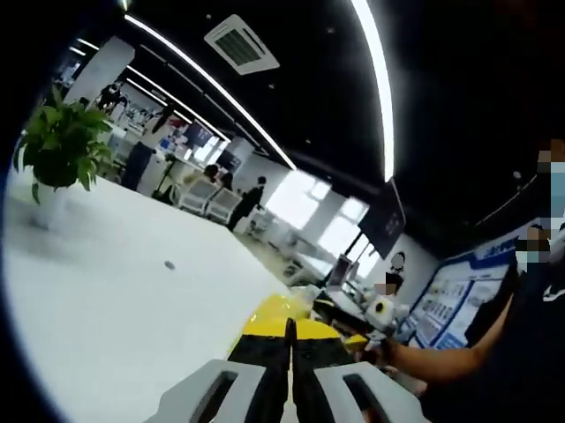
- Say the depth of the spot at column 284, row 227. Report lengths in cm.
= 517.5
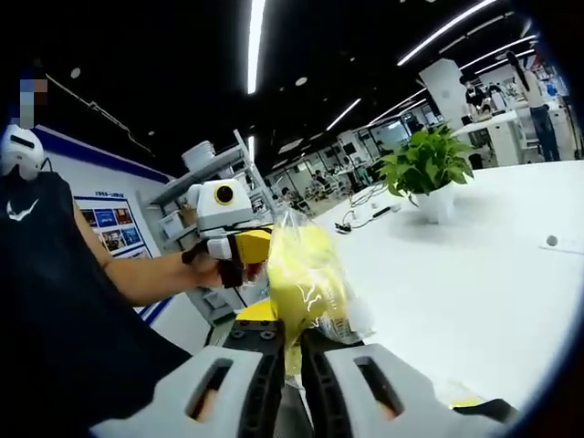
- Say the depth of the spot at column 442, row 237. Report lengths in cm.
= 45.8
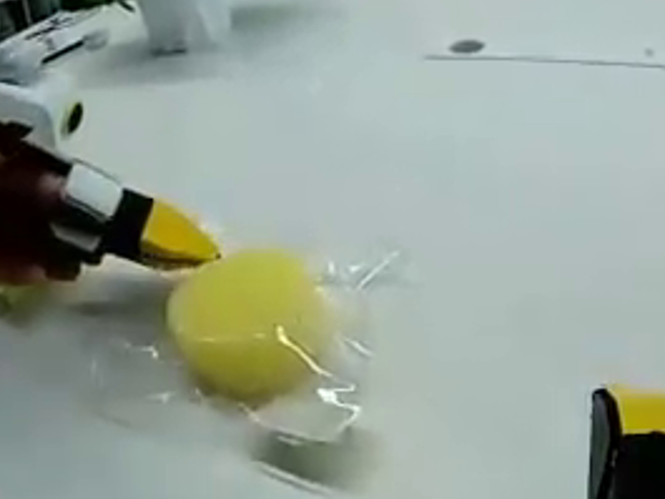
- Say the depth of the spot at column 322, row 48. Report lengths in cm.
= 64.1
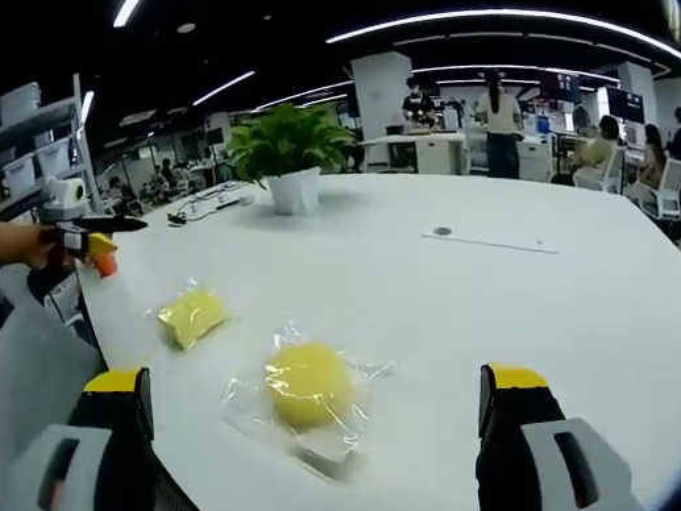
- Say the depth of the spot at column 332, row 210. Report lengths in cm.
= 79.4
